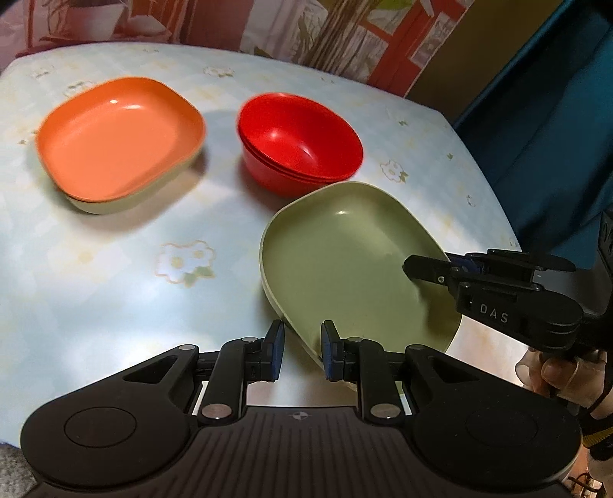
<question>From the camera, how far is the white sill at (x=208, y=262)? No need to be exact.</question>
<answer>I can't find the white sill in this picture.</answer>
<question>What is the Euclidean distance between point (x=426, y=302) and the orange plate at (x=119, y=141)? No need to be exact.</question>
<answer>277 millimeters.</answer>
<question>Straight-line distance, point (x=239, y=223) to point (x=368, y=296)? No need to be exact.</question>
<answer>104 millimeters.</answer>
<question>How far is the table at (x=96, y=287) away from point (x=104, y=273)? No need to be exact.</question>
<answer>11 millimeters.</answer>
